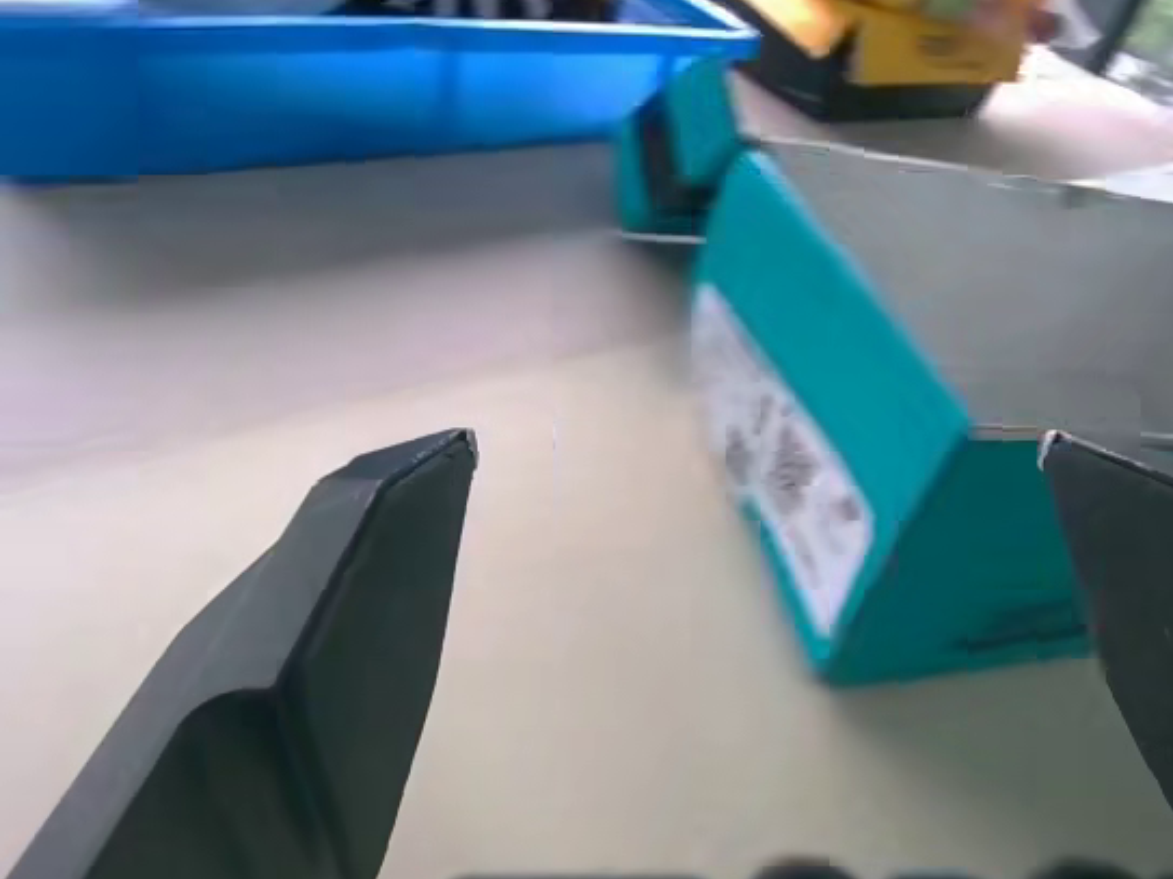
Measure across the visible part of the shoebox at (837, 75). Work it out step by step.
Real size ~ 6.9 cm
Edges: (821, 119), (866, 5)
Apparent size = sqrt((866 - 821)**2 + (119 - 5)**2) = 123 px
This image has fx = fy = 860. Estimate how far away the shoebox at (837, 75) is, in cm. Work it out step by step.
Distance from the camera = focal length * real size / apparent size = 860 * 6.9 / 123 = 48.2 cm
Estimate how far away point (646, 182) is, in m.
0.344
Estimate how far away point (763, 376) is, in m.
0.241
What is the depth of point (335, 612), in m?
0.066
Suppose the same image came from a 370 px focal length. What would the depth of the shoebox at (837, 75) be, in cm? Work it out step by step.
Distance from the camera = focal length * real size / apparent size = 370 * 6.9 / 123 = 20.8 cm
